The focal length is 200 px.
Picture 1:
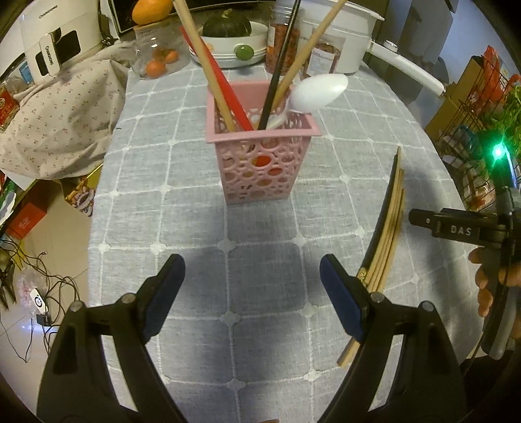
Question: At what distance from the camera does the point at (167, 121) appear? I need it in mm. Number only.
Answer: 259

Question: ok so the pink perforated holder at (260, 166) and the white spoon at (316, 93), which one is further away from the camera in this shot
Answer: pink perforated holder

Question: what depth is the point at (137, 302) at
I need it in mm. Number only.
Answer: 67

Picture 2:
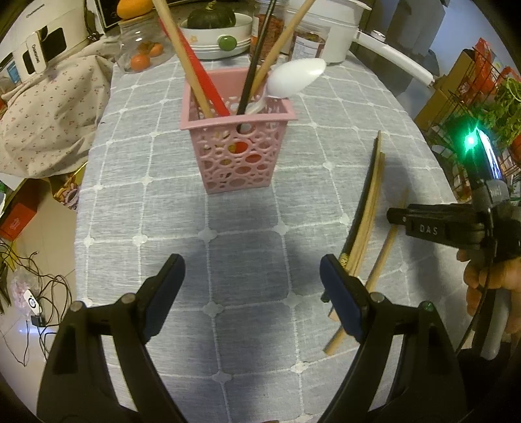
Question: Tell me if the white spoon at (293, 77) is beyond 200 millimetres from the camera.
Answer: No.

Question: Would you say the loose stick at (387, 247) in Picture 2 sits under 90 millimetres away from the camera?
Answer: No.

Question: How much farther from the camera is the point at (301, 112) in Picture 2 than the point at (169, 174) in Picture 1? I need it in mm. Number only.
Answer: 42

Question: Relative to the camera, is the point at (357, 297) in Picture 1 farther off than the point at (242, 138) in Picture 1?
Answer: No.

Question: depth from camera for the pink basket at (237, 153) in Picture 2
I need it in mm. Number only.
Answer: 153

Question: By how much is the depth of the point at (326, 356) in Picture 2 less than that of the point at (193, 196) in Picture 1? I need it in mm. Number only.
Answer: 71

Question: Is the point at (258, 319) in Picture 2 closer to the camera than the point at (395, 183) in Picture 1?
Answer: Yes.

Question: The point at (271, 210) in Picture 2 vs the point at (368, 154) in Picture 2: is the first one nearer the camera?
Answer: Yes.

